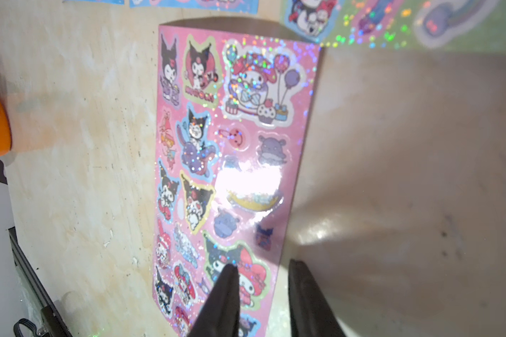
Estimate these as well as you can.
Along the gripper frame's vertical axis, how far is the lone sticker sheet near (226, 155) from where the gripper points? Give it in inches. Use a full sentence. The up/down offset of the lone sticker sheet near (226, 155) from the tool axis, in the gripper frame, is 1.4 in up.
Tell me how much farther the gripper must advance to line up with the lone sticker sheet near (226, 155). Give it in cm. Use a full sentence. Along the tool axis, the lone sticker sheet near (226, 155) sits beyond the tool tip by 2.9 cm.
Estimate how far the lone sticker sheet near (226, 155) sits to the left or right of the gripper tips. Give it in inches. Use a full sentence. The left/right displacement of the lone sticker sheet near (226, 155) relative to the tool tip is 0.7 in to the left.
